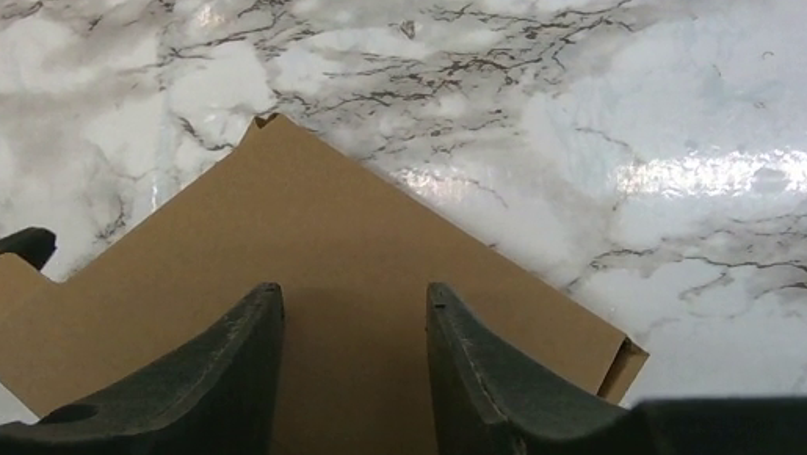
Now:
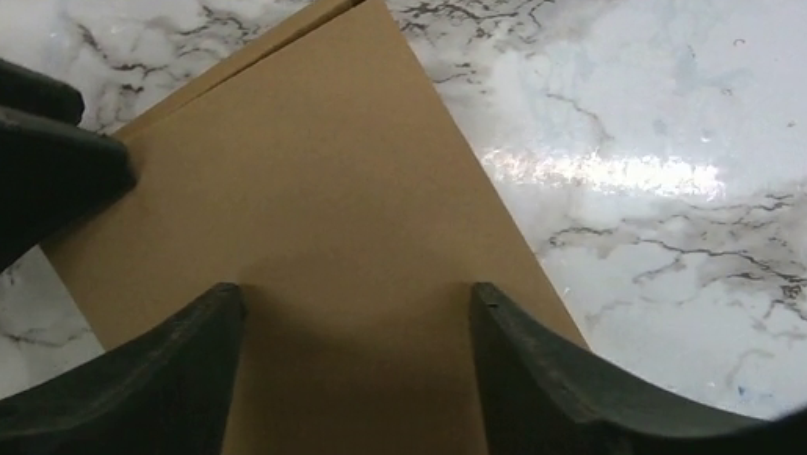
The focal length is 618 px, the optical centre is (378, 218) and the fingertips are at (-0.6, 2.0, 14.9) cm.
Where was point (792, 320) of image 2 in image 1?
out of view
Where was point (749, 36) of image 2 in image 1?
[777, 48]
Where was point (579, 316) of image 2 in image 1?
[628, 334]
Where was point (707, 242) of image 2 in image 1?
[754, 254]
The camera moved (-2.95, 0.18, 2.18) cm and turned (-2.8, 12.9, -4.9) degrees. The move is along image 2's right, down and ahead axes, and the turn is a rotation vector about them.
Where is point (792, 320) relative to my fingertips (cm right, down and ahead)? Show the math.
In image 1: out of view, so can't triangulate
Depth by eye ≈ 17.9 cm
Right of the camera ≈ 12.2 cm
Down from the camera ≈ 3.0 cm
Offset = (right, down, depth) − fingertips = (12.2, 3.0, 17.9) − (-0.6, 2.0, 14.9) = (12.8, 1.0, 3.0) cm
Between the fingers? no
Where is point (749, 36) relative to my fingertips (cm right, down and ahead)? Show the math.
In image 1: (777, 48)
Lens distortion: small
Without the rotation = (777, 48) rotated by (2.8, -12.9, 4.9) degrees = (618, 62)
Parallax in x = 618 − 749 = -131 px
Pixels from centre = 618 − 378 = 240 px
Depth = (focal length × move right − pixels from centre × move ahead) / parallax = (618 × (-2.95) − 240 × 2.18) / (-131) = (-1823.1 − 523.2) / (-131) = -2346.3 / (-131) = 17.9 cm
Right of the camera ≈ 10.9 cm
Down from the camera ≈ -5.3 cm
Offset = (right, down, depth) − fingertips = (10.9, -5.3, 17.9) − (-0.6, 2.0, 14.9) = (11.5, -7.3, 3.0) cm
Between the fingers? no
